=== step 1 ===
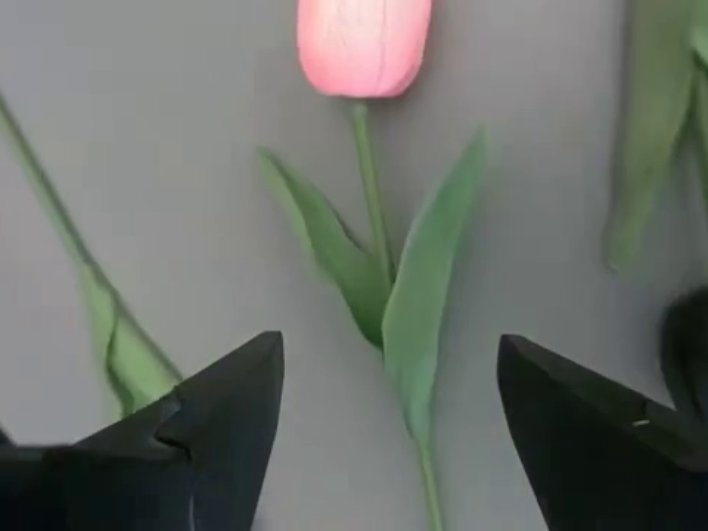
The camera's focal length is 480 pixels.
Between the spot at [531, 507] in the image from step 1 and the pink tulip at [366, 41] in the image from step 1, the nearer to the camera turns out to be the pink tulip at [366, 41] in the image from step 1.
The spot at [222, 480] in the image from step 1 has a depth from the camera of 0.067 meters.
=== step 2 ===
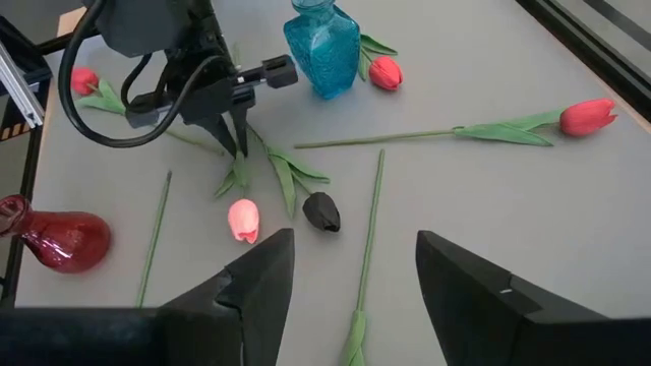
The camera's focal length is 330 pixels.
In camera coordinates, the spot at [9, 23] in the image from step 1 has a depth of 0.187 meters.
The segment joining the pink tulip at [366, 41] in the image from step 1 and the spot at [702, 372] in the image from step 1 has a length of 0.118 meters.
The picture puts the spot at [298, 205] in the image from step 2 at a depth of 0.368 meters.
